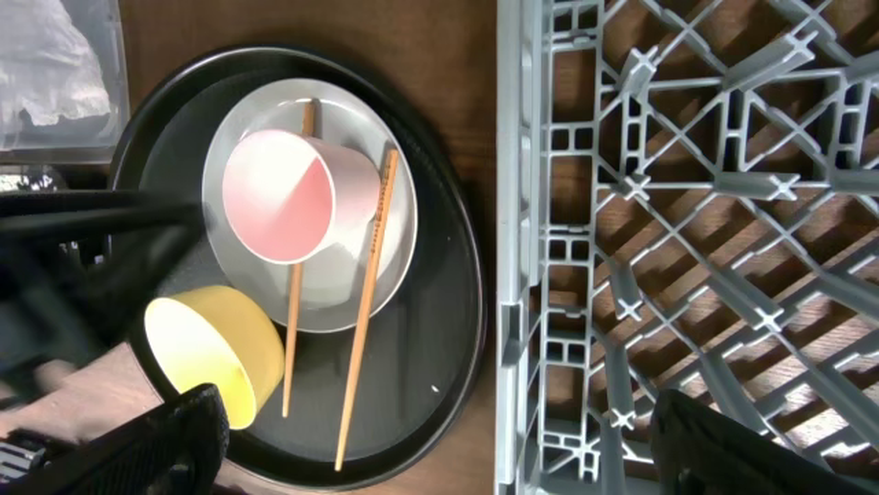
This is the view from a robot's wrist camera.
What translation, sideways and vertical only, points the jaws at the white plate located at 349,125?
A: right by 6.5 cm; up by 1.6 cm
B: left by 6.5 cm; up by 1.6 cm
B
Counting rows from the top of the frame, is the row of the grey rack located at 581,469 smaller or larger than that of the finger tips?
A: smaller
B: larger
B
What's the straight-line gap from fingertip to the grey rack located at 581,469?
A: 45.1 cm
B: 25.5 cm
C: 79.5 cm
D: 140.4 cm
B
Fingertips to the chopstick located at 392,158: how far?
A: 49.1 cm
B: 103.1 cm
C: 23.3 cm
C
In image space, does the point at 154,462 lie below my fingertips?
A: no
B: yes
B
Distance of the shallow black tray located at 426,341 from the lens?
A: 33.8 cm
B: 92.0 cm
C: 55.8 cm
A
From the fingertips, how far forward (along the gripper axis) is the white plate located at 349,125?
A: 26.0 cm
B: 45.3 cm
A
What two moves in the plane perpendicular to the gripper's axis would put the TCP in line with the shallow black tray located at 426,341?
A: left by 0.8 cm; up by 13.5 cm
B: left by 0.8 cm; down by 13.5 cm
B
